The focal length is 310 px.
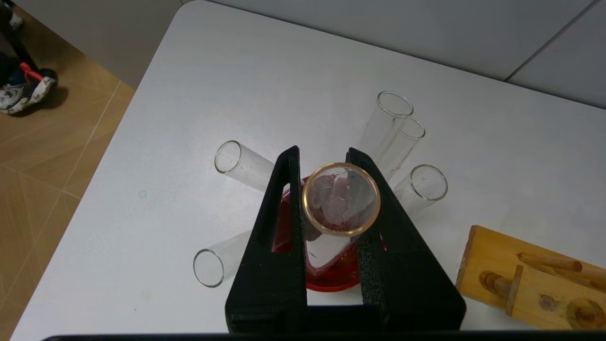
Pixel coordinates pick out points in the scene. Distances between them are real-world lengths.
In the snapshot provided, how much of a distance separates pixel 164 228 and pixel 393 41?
320 mm

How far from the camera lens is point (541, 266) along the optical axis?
0.818 ft

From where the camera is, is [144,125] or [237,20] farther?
[237,20]

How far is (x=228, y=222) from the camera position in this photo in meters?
0.319

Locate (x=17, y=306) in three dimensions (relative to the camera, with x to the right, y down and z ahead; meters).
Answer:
(-1.016, 0.498, 1.092)

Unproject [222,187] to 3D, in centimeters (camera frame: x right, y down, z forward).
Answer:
(-8.3, 2.1, 32.8)

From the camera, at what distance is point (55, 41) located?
135.5 cm

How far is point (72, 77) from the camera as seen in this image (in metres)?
1.297

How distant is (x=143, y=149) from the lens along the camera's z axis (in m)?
0.347

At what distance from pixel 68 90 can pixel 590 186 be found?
1.642 metres

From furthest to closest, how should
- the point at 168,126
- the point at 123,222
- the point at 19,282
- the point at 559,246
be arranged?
the point at 19,282 → the point at 168,126 → the point at 123,222 → the point at 559,246

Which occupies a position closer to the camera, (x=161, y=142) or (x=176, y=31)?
(x=161, y=142)

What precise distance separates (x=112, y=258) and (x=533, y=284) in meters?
0.374

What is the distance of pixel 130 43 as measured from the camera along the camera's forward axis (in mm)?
607

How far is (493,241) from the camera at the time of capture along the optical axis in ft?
0.914

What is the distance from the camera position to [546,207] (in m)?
0.293

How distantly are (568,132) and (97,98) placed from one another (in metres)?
1.480
